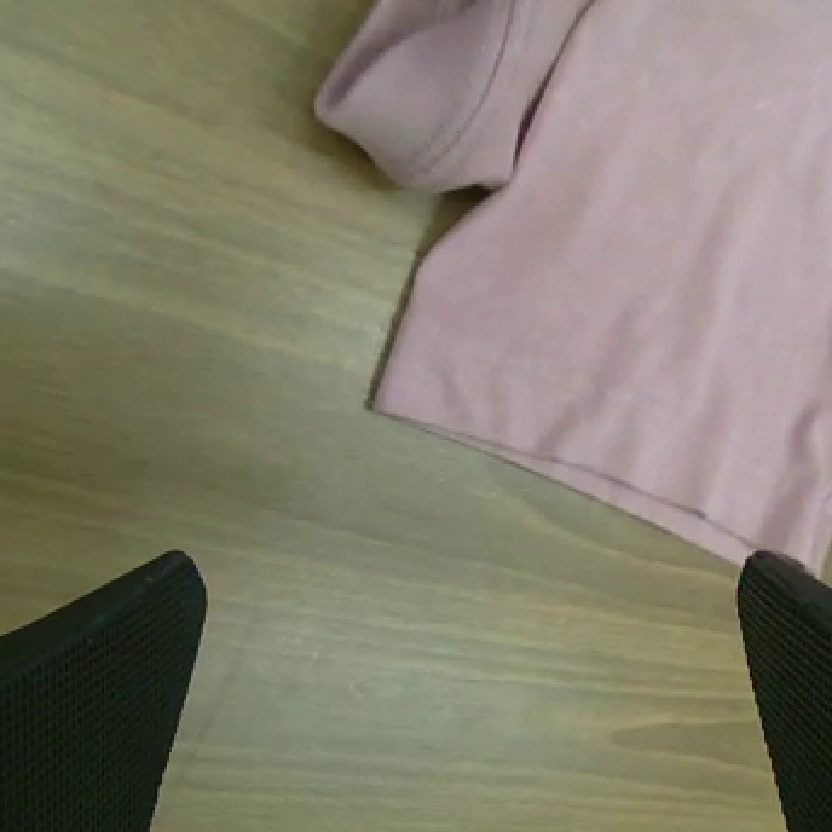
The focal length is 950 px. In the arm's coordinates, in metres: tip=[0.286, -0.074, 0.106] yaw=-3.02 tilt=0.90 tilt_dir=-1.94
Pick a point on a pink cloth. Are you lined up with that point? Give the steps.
Pink cloth: pixel (792, 139)
Spot straight below the gripper: (287, 499)
Offset right in the picture ≈ 0.157 m
Offset up in the picture ≈ 0.099 m
Picture right, in the arm's axes = (cos(yaw), sin(yaw)) = (cos(-3.02), sin(-3.02)) = (-0.993, -0.121)
Picture up, in the arm's axes = (-sin(yaw), cos(yaw)) = (0.121, -0.993)
Move = offset right · picture right + offset up · picture up = 0.157 · (-0.993, -0.121) + 0.099 · (0.121, -0.993) = (-0.144, -0.117) m
Target = tip + move = (0.286, -0.074) + (-0.144, -0.117) = (0.142, -0.191) m
Length of the move = √((-0.144)² + (-0.117)²) = 0.186 m
Lined up (within 0.02 m)? 0.186 ≥ 0.02, so no
